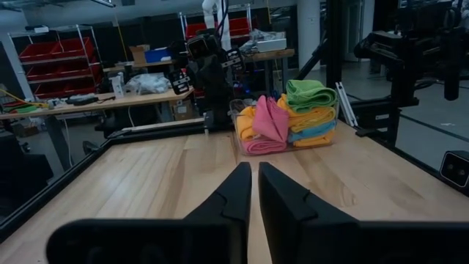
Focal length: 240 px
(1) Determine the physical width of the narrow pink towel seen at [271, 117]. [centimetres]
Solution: 8.4 cm
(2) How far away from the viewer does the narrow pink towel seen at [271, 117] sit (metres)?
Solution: 0.575 m
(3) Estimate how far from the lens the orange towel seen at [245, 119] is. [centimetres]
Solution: 59.9 cm
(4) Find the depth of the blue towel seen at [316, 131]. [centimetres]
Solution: 55.5 cm
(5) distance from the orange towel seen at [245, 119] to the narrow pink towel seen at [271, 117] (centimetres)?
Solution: 6.7 cm
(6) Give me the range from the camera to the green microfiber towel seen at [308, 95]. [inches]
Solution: 20.7 in
